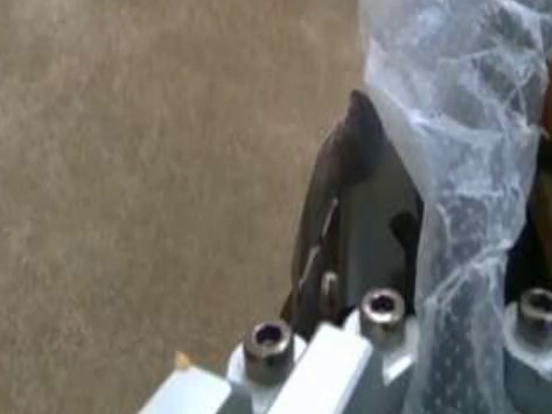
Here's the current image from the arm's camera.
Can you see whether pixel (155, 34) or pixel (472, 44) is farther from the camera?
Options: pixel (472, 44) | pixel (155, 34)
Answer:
pixel (155, 34)
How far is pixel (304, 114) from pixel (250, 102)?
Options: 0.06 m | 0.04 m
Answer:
0.06 m
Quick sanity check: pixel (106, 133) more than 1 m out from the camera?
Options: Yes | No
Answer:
No
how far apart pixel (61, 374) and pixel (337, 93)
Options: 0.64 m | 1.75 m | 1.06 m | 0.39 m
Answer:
0.39 m
